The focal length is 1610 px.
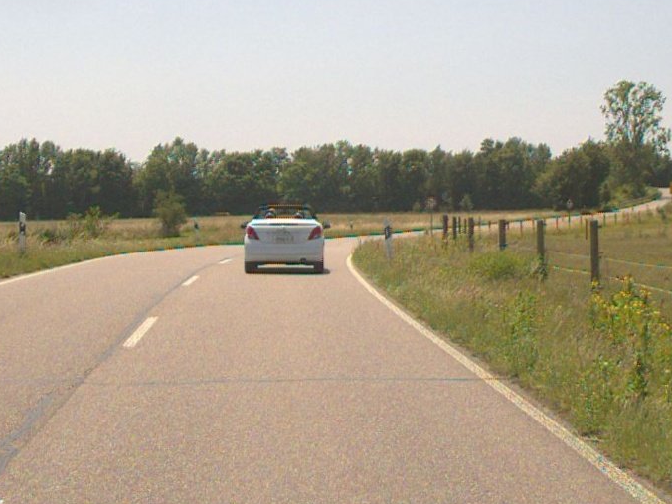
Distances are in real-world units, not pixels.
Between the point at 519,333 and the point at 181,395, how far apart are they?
151 inches

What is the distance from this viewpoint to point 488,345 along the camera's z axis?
50.3 ft

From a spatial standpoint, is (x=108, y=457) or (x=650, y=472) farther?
(x=108, y=457)

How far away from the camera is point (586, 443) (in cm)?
1003

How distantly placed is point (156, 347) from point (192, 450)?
6715 mm

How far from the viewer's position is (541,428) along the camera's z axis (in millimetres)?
10667

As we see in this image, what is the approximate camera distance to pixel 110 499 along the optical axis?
8.10 metres

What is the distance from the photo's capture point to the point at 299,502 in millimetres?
7968

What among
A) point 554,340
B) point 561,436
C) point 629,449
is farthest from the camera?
point 554,340

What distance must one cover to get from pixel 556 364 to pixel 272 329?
5.76m

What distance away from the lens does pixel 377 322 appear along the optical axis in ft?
64.7

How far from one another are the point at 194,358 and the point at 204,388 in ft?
7.72

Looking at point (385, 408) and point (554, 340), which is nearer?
point (385, 408)

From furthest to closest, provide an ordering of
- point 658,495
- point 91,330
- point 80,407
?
point 91,330 → point 80,407 → point 658,495

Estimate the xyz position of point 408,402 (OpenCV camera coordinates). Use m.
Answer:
(0.53, 1.06, 11.92)

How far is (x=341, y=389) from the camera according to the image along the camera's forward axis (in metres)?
12.7

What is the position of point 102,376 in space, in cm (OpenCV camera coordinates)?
(-195, 99, 1344)

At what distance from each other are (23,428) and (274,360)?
4796mm

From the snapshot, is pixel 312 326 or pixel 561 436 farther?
pixel 312 326

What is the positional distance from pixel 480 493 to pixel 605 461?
129cm

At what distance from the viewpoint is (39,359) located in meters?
15.0

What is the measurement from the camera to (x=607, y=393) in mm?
10816

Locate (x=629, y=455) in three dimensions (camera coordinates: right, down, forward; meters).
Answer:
(1.69, 1.12, 9.32)
